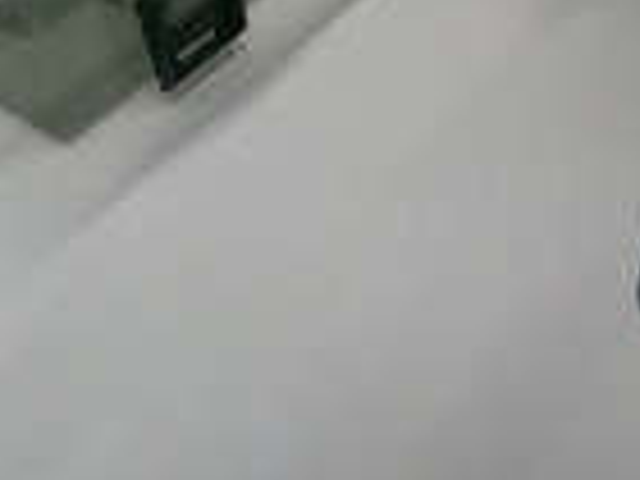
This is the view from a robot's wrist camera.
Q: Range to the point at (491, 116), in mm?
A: 216 millimeters.
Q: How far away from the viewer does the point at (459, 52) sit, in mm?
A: 231 millimeters.
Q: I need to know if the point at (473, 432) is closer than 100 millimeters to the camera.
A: No.
